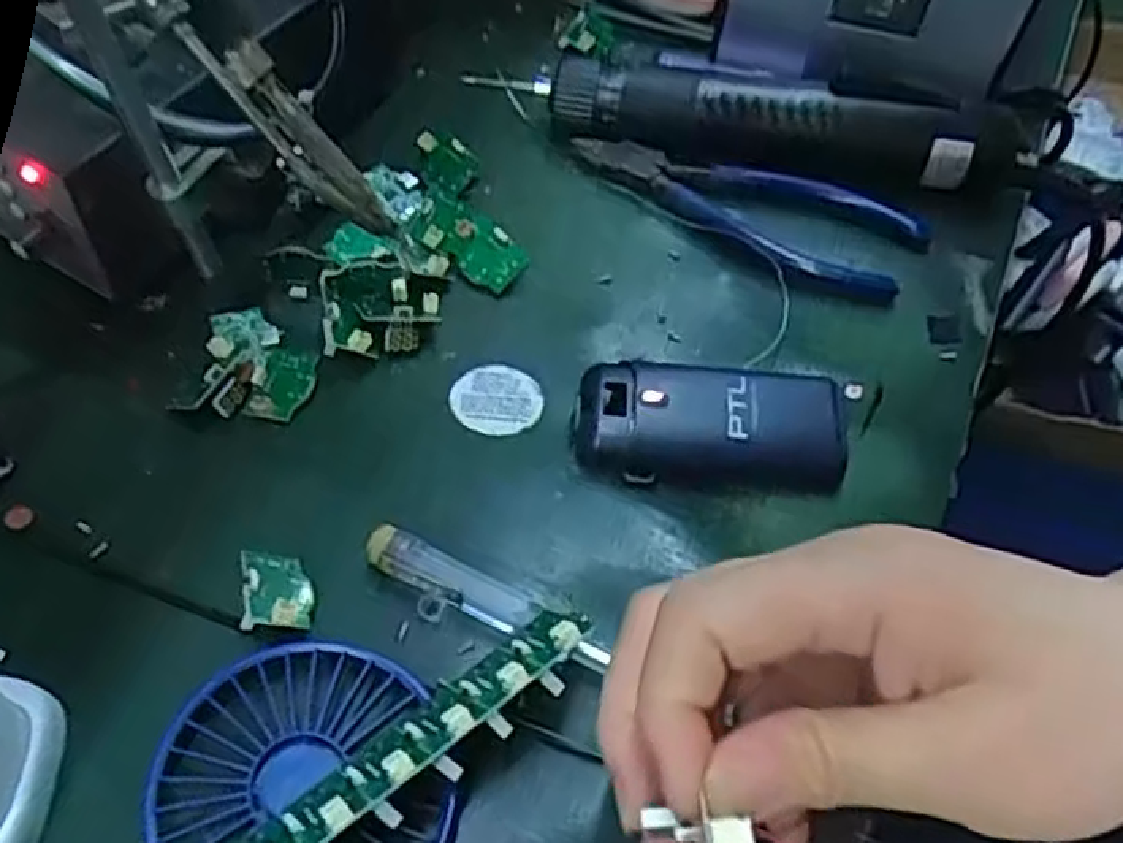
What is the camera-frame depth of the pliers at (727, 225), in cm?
42.5
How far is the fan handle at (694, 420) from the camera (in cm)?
35.5
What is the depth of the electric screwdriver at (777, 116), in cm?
43.4
